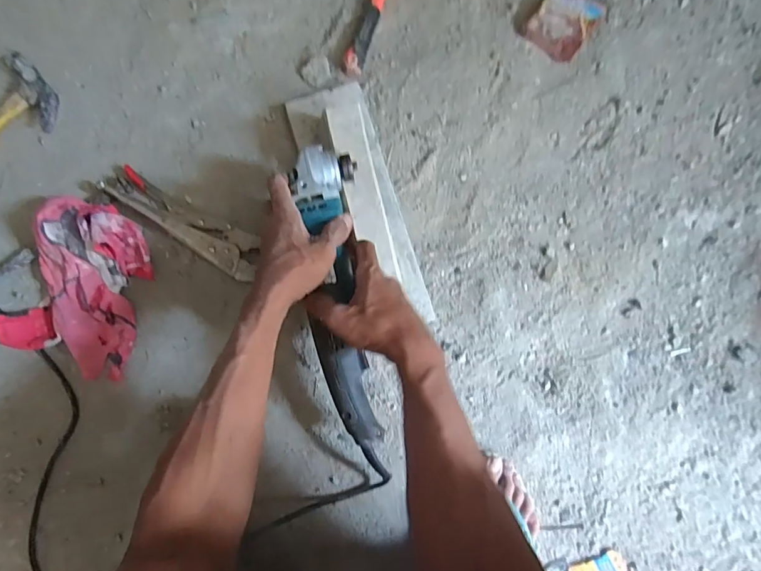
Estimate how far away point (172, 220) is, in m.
0.547
